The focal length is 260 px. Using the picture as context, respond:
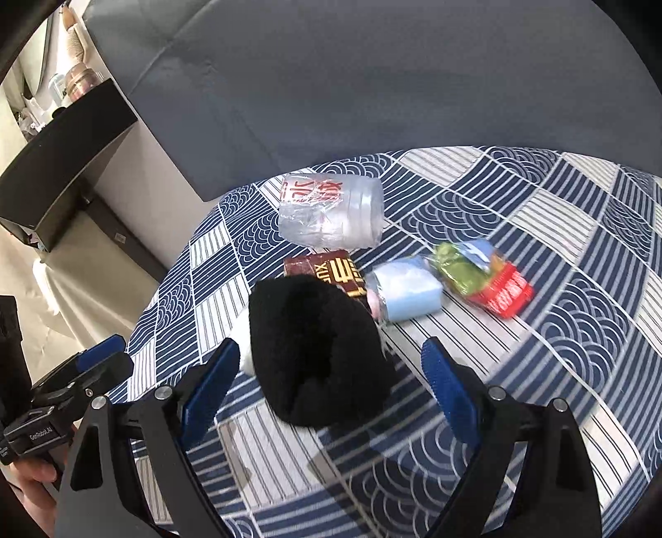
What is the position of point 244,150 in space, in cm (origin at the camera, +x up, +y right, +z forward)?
(19.5, -13.1, 35.2)

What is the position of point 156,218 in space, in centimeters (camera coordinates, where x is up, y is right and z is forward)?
(16.9, -51.5, 62.4)

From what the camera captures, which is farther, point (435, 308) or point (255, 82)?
point (255, 82)

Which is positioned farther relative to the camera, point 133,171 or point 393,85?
point 133,171

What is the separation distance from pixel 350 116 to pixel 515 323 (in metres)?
0.28

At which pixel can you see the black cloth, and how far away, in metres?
(315, 352), 0.095 metres

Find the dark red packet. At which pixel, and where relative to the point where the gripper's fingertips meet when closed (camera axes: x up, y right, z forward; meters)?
(327, 271), offset (0.039, -0.001, 0.056)

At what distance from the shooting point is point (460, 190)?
0.22m

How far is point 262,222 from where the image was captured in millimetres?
314

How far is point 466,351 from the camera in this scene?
133mm

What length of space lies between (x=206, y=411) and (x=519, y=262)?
8.23 inches

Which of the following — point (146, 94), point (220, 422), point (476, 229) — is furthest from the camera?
point (146, 94)

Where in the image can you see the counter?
[579,315]

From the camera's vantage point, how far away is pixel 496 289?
13.0cm

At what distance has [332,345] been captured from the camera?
96 mm

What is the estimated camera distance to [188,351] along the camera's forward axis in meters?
0.22

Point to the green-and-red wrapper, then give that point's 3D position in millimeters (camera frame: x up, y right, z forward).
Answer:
(484, 277), at (-2, 97, 136)

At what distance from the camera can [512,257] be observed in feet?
0.51

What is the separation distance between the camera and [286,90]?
25.2cm

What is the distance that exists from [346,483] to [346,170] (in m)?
0.32

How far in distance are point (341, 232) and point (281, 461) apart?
0.17 metres

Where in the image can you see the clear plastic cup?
(331, 211)
